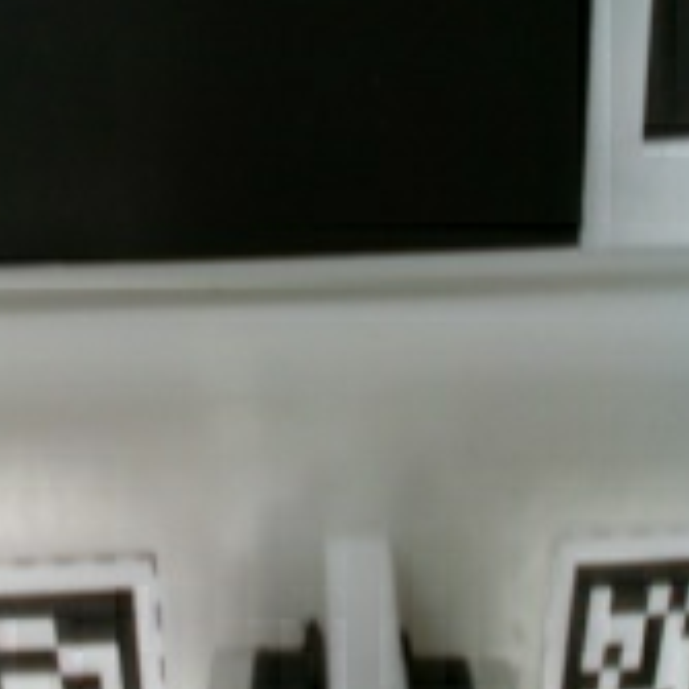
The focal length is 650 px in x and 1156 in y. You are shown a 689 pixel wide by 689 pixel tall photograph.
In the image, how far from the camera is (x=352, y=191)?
12.8 cm

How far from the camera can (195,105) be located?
12.3 cm

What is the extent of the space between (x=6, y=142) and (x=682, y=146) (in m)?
0.131

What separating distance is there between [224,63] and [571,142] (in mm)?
67

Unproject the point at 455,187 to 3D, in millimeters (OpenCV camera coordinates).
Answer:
(22, -17, 129)

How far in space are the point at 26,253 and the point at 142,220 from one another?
0.077 feet

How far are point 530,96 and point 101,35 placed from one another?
8.1 cm

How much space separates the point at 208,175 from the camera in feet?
0.414

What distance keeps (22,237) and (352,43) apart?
0.224 feet

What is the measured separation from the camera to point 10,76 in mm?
120

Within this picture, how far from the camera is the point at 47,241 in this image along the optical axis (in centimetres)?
12.7

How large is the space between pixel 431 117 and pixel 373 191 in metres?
0.014

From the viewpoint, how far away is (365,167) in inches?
5.02

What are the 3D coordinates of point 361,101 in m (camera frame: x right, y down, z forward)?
(0.003, -0.026, 0.125)

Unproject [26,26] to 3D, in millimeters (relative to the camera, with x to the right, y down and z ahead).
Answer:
(-58, -33, 118)

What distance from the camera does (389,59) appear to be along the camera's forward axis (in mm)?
123

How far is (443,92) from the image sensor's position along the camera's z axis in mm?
125

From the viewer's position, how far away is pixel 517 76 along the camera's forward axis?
126 mm
